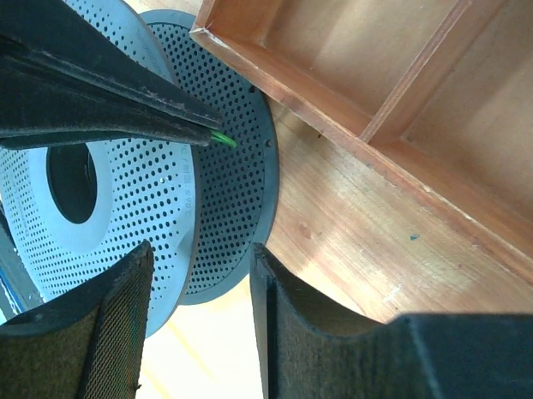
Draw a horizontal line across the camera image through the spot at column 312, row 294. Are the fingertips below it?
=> no
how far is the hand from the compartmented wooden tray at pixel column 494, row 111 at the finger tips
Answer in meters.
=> 0.121 metres
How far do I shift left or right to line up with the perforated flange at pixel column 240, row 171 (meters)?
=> right by 0.019 metres
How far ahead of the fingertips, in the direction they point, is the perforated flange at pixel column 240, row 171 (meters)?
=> 0.067 metres
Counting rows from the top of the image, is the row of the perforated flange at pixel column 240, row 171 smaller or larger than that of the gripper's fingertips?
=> smaller
